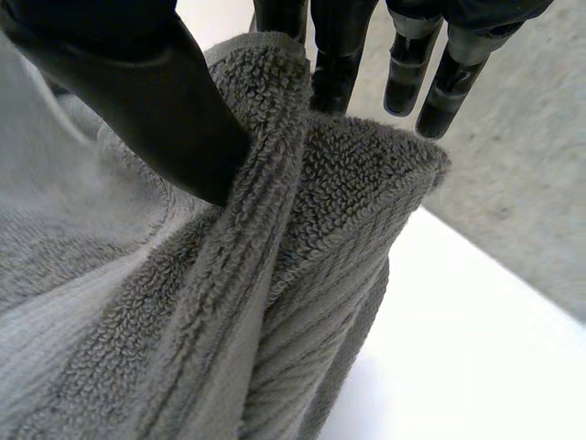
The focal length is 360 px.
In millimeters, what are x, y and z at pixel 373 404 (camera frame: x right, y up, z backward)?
(73, -165, -315)

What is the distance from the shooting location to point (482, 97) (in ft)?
1.98

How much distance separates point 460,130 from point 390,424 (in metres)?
0.51

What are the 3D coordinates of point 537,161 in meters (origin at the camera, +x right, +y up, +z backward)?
(0.385, 0.086, -0.556)

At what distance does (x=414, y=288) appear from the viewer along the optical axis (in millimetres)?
449

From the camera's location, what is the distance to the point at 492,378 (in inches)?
14.56

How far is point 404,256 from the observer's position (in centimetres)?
50.3

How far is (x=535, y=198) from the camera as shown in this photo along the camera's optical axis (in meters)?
0.56

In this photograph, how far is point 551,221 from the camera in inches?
21.67

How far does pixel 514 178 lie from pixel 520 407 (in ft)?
1.20

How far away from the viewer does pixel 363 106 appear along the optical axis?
76.7 centimetres

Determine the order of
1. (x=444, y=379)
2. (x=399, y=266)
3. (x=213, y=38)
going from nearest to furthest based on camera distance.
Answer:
(x=444, y=379), (x=399, y=266), (x=213, y=38)

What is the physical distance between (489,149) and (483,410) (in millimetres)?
426

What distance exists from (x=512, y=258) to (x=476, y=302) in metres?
0.17

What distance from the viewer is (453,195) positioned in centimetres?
65.2

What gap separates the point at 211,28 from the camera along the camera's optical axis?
0.90 metres

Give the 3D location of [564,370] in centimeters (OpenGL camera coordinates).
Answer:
(32.3, -18.1, -42.1)

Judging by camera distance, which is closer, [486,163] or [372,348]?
[372,348]

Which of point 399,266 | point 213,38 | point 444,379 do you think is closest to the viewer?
point 444,379

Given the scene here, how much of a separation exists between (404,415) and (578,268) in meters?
0.41

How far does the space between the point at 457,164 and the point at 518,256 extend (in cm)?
18.4

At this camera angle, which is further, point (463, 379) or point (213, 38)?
point (213, 38)

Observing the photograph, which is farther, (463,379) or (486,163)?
(486,163)
